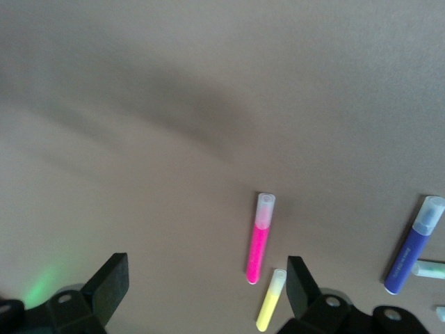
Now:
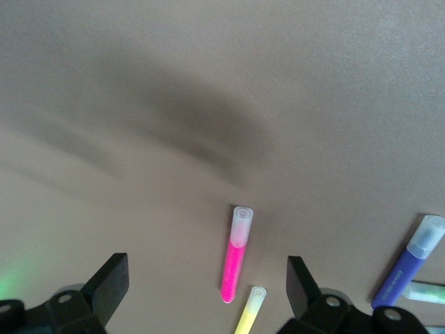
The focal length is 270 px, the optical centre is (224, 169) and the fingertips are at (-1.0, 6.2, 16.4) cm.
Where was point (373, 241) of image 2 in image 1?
[382, 222]
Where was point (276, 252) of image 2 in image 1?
[296, 234]
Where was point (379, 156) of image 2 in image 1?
[381, 144]
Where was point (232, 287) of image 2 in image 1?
[257, 268]
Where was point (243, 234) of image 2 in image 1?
[267, 217]
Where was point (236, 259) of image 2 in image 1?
[260, 240]
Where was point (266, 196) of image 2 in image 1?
[286, 183]
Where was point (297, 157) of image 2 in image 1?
[312, 148]
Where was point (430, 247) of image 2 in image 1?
[432, 224]
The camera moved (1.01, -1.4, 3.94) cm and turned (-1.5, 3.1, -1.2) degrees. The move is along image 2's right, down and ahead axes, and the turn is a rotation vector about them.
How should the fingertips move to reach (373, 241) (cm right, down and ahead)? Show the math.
Match in image 1: (382, 222)
Lens distortion: small
Corrected for the turn = (382, 222) rotated by (1.5, -3.1, 1.2) degrees = (361, 216)
Parallax in y = 216 - 241 = -25 px
Pixels from centre = 216 - 169 = 47 px
Depth = (focal length * move down - pixels from centre * move ahead) / parallax = (270 * (-1.4) - 47 * 3.94) / (-25) = (-378 - 185.18) / (-25) = -563.18 / (-25) = 22.5 cm
Right of the camera = (x - centre x) * depth / focal length = (373 - 224) * 22.5 / 270 = 12.4 cm
Down from the camera = (y - centre y) * depth / focal length = (241 - 169) * 22.5 / 270 = 6.0 cm
Offset = (right, down, depth) - fingertips = (12.4, 6.0, 22.5) - (-1.0, 6.2, 16.4) = (13.4, -0.2, 6.1) cm
Between the fingers? no
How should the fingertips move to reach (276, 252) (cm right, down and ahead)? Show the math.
Match in image 1: (296, 234)
Lens distortion: small
Corrected for the turn = (296, 234) rotated by (1.5, -3.1, 1.2) degrees = (279, 227)
Parallax in y = 227 - 252 = -25 px
Pixels from centre = 227 - 169 = 58 px
Depth = (focal length * move down - pixels from centre * move ahead) / parallax = (270 * (-1.4) - 58 * 3.94) / (-25) = (-378 - 228.52) / (-25) = -606.52 / (-25) = 24.3 cm
Right of the camera = (x - centre x) * depth / focal length = (276 - 224) * 24.3 / 270 = 4.7 cm
Down from the camera = (y - centre y) * depth / focal length = (252 - 169) * 24.3 / 270 = 7.5 cm
Offset = (right, down, depth) - fingertips = (4.7, 7.5, 24.3) - (-1.0, 6.2, 16.4) = (5.7, 1.3, 7.9) cm
Between the fingers? no
